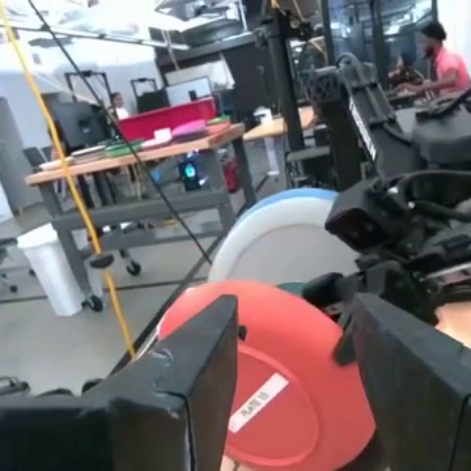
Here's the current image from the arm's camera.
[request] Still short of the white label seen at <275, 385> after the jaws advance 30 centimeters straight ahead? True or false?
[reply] false
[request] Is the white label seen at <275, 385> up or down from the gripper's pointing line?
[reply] down
